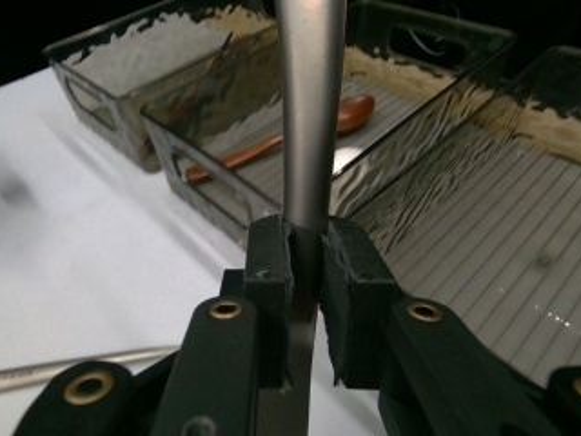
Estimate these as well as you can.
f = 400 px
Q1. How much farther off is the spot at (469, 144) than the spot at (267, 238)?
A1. About 7.3 inches

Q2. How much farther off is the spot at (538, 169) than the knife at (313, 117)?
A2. About 9.5 inches

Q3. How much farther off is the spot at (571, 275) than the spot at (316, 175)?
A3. About 6.6 inches

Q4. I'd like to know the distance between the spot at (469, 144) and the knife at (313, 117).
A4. About 8.9 inches

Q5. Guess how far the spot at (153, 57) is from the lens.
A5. About 17.7 inches

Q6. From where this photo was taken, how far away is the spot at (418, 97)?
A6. About 15.7 inches

